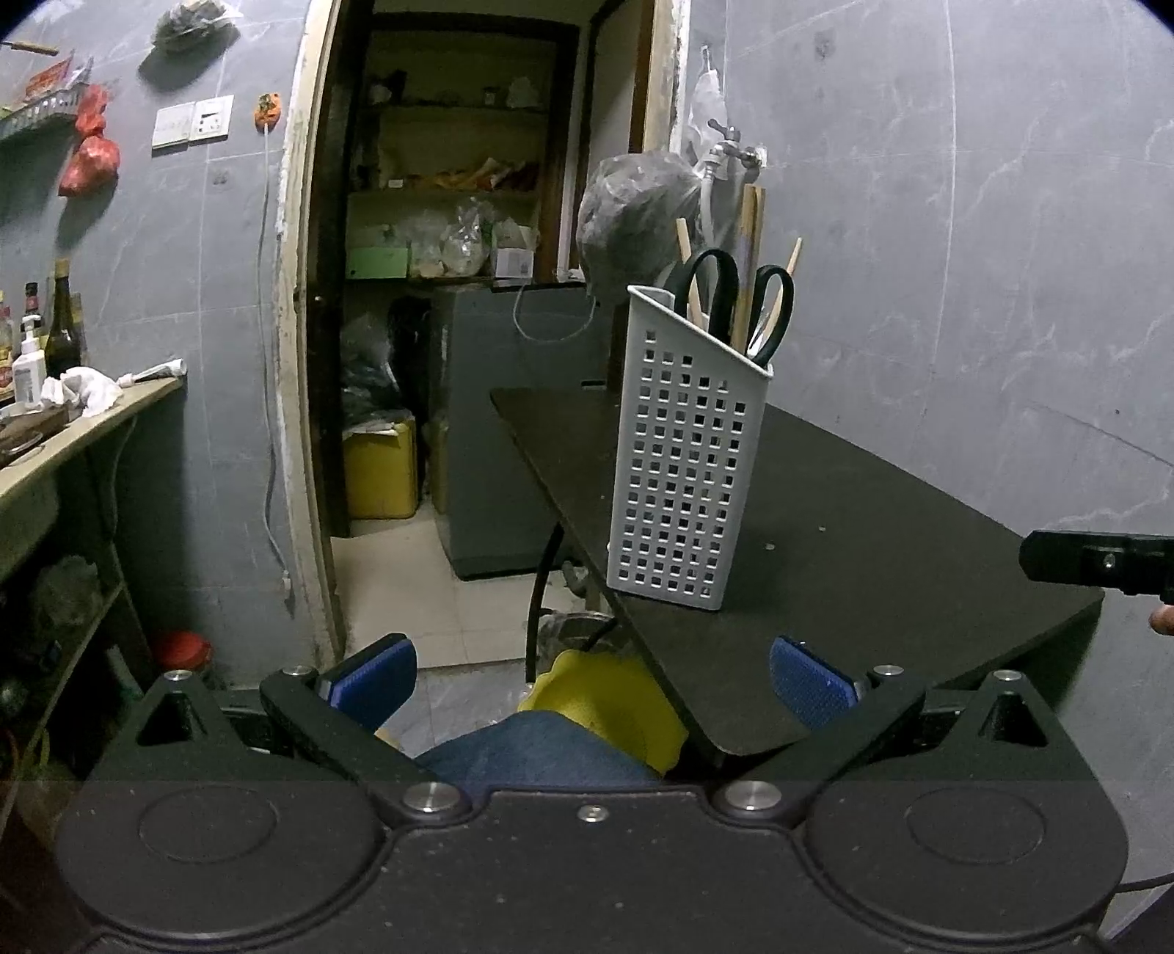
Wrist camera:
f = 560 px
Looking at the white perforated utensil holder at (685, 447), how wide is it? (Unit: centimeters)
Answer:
7.8 centimeters, roughly.
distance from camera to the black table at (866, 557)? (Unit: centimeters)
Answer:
It's roughly 42.6 centimeters from the lens.
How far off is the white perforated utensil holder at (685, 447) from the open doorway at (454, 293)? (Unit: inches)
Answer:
Roughly 50.2 inches.
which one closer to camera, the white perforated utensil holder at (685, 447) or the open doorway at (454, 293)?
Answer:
The white perforated utensil holder, I think.
